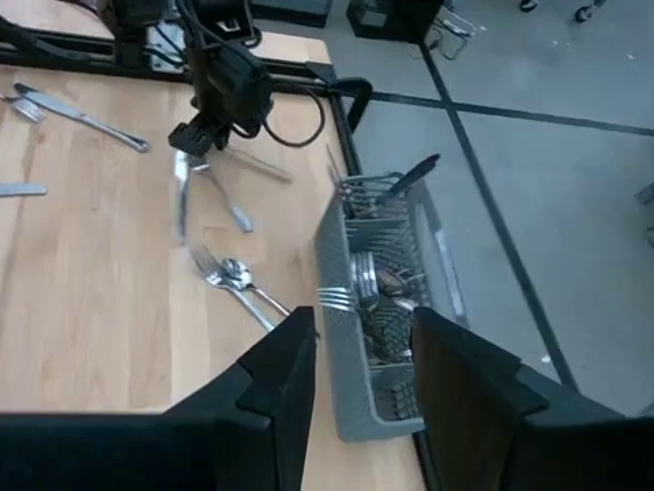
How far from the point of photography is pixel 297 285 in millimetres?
641

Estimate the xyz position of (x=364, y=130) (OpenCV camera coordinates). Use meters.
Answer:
(0.184, -0.566, 2.159)

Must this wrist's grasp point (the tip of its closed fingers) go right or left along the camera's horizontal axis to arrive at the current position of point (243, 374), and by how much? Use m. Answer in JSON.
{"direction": "left", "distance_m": 0.023}

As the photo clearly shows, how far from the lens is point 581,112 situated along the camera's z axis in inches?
110.89

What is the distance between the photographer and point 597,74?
3.167 meters

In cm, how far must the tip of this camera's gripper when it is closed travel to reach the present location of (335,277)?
46.1

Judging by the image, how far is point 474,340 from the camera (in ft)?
0.280

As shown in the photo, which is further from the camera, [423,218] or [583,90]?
[583,90]

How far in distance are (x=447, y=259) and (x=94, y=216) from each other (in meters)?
0.479

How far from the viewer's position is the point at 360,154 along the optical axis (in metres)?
2.064

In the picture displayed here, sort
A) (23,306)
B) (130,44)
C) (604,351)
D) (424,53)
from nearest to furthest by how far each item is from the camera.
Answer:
(23,306) → (130,44) → (604,351) → (424,53)

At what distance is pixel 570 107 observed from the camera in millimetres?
2822

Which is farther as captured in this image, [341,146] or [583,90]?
[583,90]

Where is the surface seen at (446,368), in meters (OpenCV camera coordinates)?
(0.022, 0.023, 0.080)

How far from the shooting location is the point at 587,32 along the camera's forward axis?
352.7 centimetres

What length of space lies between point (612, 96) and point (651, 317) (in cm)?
179.5

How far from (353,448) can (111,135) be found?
1.924ft

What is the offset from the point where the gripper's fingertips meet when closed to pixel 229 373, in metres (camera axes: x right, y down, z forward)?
(-0.025, 0.001, -0.040)

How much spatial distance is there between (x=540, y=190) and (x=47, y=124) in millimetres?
2232

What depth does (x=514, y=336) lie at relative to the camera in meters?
1.739

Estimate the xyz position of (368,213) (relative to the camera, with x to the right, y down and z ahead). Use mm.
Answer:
(56, -44, 599)

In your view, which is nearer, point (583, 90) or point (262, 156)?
point (262, 156)

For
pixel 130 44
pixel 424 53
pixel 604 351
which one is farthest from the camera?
pixel 424 53

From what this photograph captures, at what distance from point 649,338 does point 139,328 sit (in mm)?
2181

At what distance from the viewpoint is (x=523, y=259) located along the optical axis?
6.493 feet

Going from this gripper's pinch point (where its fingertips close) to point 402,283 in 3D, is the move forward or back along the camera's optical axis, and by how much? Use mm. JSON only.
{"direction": "forward", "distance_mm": 420}

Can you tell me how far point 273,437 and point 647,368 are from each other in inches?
90.32
